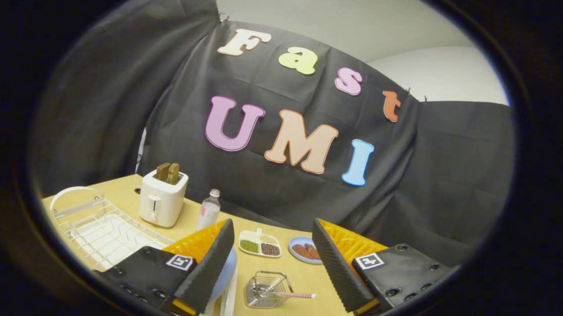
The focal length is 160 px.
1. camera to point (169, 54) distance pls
around 551 mm
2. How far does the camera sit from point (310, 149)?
around 857 mm
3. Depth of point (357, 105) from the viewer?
around 917 mm
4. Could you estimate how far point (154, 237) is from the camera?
around 297 mm
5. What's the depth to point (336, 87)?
around 883 mm
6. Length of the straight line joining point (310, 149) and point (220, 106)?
around 545 mm
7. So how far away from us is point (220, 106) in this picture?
around 784 mm
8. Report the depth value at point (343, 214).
around 848 mm
